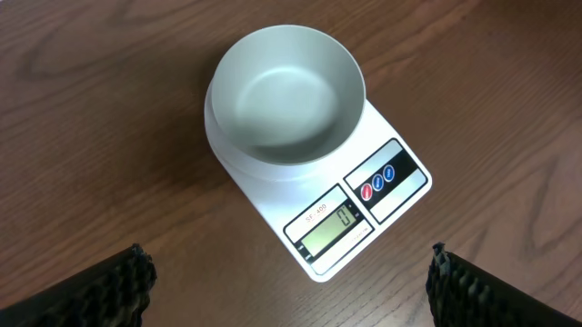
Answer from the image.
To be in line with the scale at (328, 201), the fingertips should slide three centimetres to the right.
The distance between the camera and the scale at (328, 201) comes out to twenty-seven centimetres.
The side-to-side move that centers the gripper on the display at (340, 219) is four centimetres to the right.
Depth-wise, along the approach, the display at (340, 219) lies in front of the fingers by fifteen centimetres.
